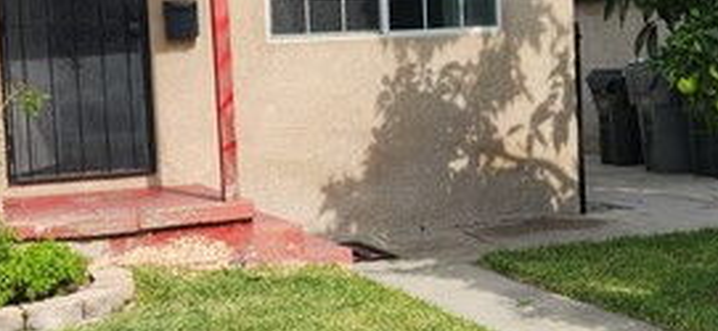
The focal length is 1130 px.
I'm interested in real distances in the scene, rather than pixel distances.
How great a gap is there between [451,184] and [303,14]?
183 centimetres

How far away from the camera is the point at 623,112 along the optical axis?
13.0 m

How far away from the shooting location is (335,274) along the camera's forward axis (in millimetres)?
7063

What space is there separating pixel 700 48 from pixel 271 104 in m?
4.13

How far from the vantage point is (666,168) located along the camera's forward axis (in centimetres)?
1221

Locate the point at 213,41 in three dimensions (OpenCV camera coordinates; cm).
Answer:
(-102, -87, 780)

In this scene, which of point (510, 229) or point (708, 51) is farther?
point (510, 229)

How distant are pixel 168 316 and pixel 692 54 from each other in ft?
9.80

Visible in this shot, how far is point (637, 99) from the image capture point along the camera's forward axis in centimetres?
1253

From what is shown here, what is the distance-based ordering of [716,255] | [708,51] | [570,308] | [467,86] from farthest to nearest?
[467,86], [716,255], [570,308], [708,51]

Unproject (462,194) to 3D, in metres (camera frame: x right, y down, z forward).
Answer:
(0.83, 0.23, 9.25)

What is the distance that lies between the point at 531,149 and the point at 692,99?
3.85 metres

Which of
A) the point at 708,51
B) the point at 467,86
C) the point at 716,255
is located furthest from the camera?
the point at 467,86

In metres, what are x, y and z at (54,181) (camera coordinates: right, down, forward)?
(-2.28, 0.12, 8.33)

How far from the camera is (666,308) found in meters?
6.14

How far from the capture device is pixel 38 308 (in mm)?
6036

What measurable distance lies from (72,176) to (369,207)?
2311 millimetres

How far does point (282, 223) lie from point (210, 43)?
5.51 feet

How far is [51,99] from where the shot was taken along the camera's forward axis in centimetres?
823

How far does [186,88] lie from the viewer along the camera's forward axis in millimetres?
8512

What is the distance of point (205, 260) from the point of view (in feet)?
23.8

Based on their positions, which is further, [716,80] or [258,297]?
[258,297]

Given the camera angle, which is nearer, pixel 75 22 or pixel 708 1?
pixel 708 1
